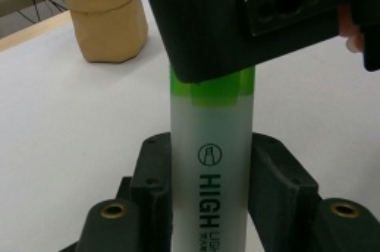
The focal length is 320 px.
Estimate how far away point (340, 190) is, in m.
0.199
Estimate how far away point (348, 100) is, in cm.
26.4
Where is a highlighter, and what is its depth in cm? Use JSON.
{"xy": [210, 204], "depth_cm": 8.6}
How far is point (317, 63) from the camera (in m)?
0.308
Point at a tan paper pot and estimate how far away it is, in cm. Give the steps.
Location: (106, 12)
Opposite edges: (74, 25), (140, 7)
Size in the image = √((140 - 74)² + (25 - 7)²) = 68 px
Physical size ≈ 6.9 cm
Distance = focal length × physical size / size in the image = 320 × 6.9 / 68 = 32.5 cm
